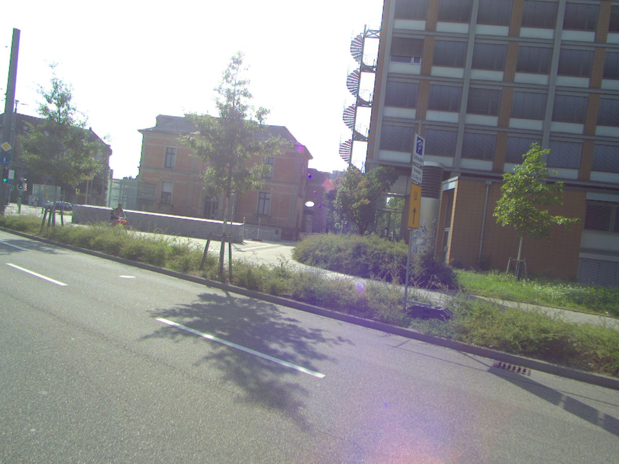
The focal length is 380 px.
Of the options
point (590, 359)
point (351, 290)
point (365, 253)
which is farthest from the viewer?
point (365, 253)

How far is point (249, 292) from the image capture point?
29.6ft

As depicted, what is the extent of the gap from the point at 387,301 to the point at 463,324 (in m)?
1.67

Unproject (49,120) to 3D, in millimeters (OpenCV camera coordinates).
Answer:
(-11501, -4749, 17677)

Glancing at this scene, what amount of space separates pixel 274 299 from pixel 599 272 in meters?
18.6

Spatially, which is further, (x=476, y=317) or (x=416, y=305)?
(x=416, y=305)

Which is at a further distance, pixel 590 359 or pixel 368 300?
pixel 368 300

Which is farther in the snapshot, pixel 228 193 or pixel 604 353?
pixel 228 193

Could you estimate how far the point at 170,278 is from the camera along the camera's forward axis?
33.3 ft

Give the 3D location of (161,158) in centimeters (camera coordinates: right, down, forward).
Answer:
(-1801, -866, 4798)

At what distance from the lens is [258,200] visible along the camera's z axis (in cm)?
4616

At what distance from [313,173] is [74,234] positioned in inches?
2493

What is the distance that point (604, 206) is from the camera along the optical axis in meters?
18.6

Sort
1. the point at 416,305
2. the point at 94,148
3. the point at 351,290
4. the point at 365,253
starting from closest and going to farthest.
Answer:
the point at 416,305
the point at 351,290
the point at 365,253
the point at 94,148

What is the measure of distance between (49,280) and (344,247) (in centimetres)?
1023

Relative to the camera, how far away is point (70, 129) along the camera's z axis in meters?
18.0

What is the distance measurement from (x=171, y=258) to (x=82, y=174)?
9.24 metres

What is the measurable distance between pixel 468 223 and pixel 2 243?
20.0m

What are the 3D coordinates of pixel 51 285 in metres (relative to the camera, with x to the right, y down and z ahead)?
(-4.90, 0.99, 7.51)

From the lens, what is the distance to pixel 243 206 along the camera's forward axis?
4637cm

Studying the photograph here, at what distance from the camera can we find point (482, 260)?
19.5 meters

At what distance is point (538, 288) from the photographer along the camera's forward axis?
44.5ft

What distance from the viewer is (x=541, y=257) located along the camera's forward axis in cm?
1905
